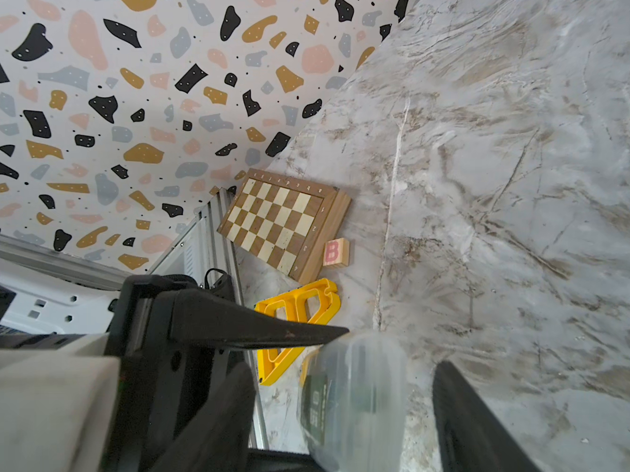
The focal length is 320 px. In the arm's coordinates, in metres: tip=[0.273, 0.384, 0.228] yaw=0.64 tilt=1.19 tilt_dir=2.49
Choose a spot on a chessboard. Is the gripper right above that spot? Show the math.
Chessboard: pixel (286, 213)
Going straight down, the gripper lands at: (508, 423)
Offset right in the image ~ -0.221 m
Offset up in the image ~ 0.233 m
Image right, in the arm's axes = (cos(yaw), sin(yaw)) = (cos(0.64), sin(0.64)) = (0.802, 0.597)
Image up, in the arm's axes = (-sin(yaw), cos(yaw)) = (-0.597, 0.802)
Move = offset right * image right + offset up * image up = -0.221 * (0.802, 0.597) + 0.233 * (-0.597, 0.802) = (-0.316, 0.055) m
Target = tip + move = (0.273, 0.384) + (-0.316, 0.055) = (-0.043, 0.439) m
Length of the move = sqrt((-0.316)**2 + 0.055**2) = 0.321 m
Lined up (within 0.02 m)? 0.321 >= 0.02, so no
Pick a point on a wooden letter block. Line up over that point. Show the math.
Wooden letter block: pixel (336, 258)
Going straight down, the gripper lands at: (508, 423)
Offset right in the image ~ -0.146 m
Offset up in the image ~ 0.156 m
Image right, in the arm's axes = (cos(yaw), sin(yaw)) = (cos(0.64), sin(0.64)) = (0.802, 0.597)
Image up, in the arm's axes = (-sin(yaw), cos(yaw)) = (-0.597, 0.802)
Move = offset right * image right + offset up * image up = -0.146 * (0.802, 0.597) + 0.156 * (-0.597, 0.802) = (-0.210, 0.038) m
Target = tip + move = (0.273, 0.384) + (-0.210, 0.038) = (0.063, 0.422) m
Length of the move = sqrt((-0.210)**2 + 0.038**2) = 0.213 m
Lined up already (within 0.02 m)? 0.213 >= 0.02, so no
